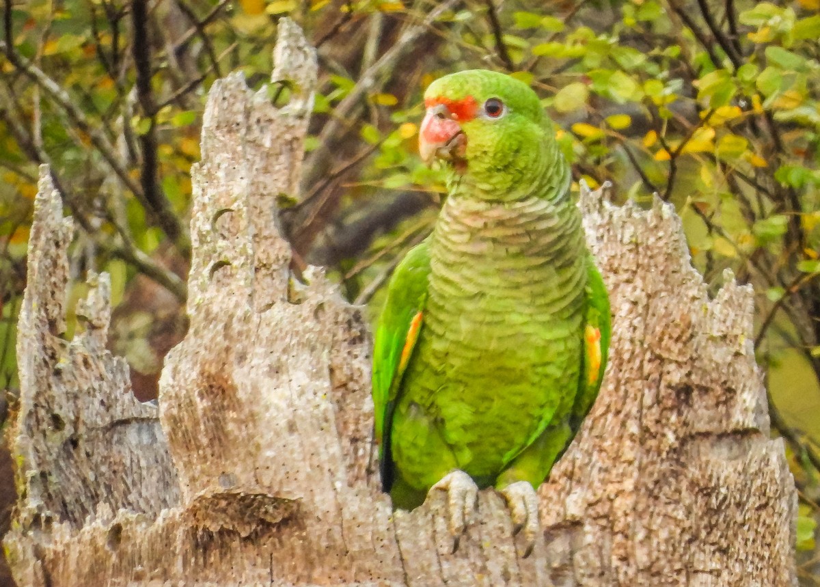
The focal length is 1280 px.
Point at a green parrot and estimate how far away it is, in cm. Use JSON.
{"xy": [488, 312], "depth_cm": 69.5}
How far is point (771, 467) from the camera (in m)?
0.66
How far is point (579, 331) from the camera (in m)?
0.72
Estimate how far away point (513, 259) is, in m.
0.69
